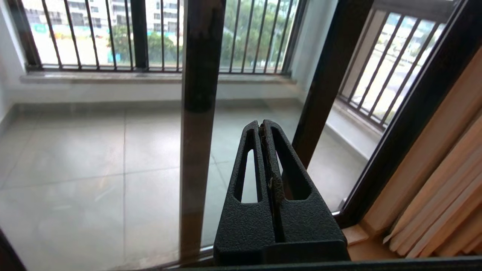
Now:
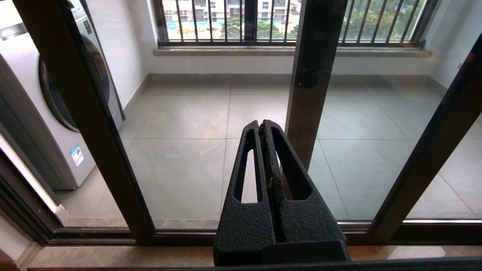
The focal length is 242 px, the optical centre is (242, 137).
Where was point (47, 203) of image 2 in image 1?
out of view
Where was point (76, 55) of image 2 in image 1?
out of view
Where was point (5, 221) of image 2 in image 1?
out of view
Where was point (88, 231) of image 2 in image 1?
out of view
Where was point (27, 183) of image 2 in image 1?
out of view
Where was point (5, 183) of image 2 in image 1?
out of view
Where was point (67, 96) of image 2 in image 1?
out of view
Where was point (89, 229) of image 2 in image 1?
out of view
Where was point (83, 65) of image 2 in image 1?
out of view
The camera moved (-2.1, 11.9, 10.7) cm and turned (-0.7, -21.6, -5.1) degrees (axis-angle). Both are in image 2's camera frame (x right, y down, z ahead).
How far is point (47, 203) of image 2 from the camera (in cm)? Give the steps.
In image 1: out of view, so can't triangulate
Estimated depth ≈ 94.7 cm
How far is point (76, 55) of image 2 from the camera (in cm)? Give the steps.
In image 1: out of view, so can't triangulate
Estimated depth ≈ 48.6 cm
